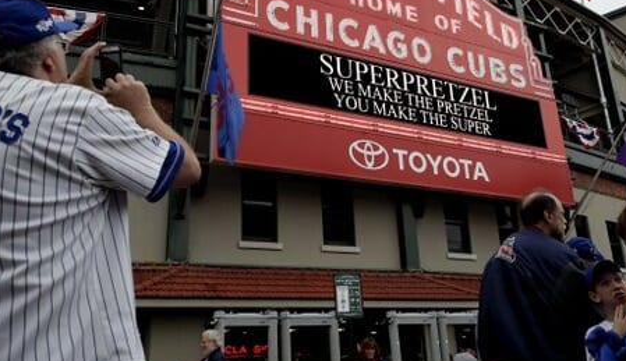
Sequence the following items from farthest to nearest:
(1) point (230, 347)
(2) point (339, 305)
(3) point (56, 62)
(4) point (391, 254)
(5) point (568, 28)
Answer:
(5) point (568, 28) > (4) point (391, 254) > (1) point (230, 347) > (2) point (339, 305) > (3) point (56, 62)

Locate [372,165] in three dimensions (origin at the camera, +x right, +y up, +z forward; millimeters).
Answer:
(1339, 347, 12202)

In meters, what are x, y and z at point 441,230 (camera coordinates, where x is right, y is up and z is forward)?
(3.30, -1.28, 14.11)

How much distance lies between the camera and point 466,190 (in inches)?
524

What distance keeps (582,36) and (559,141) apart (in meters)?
8.80

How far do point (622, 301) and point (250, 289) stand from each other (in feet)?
27.0

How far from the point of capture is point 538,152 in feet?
47.7

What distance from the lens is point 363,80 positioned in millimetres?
12786

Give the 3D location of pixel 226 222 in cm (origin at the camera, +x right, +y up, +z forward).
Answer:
(-182, -87, 1171)

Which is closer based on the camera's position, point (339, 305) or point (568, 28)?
point (339, 305)

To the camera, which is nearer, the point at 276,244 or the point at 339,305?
the point at 339,305

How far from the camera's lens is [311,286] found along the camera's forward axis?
453 inches

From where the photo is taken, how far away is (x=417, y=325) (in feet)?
41.7

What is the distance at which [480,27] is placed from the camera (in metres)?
15.4

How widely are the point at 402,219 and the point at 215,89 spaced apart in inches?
227

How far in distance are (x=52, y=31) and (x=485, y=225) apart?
14.3m

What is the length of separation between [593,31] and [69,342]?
2360 cm

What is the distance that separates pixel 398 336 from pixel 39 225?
11248 millimetres

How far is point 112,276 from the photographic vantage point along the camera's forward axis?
1624mm

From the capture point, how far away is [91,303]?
1.55m

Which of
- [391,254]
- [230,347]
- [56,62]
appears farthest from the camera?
[391,254]

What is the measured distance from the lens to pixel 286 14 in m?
12.3
